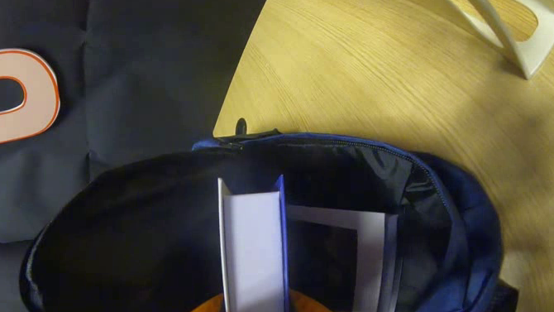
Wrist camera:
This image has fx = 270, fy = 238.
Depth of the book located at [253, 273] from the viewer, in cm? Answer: 10.5
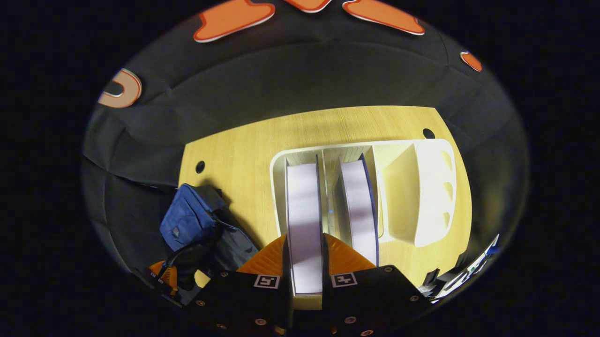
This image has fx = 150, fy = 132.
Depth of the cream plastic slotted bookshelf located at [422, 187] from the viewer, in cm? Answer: 20.9
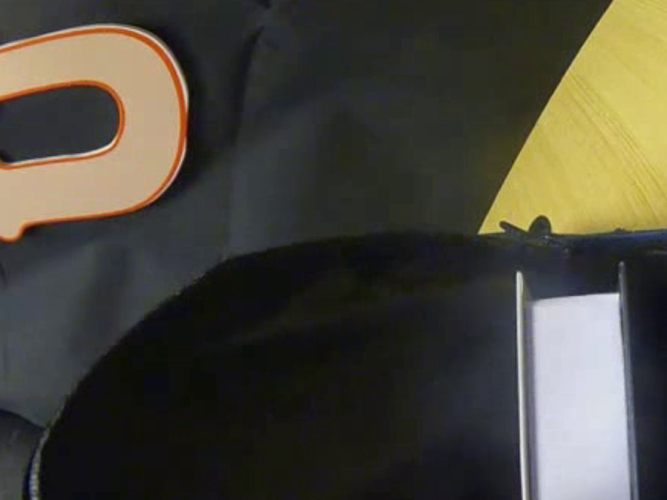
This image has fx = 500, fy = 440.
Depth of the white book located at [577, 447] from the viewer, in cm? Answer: 11.5
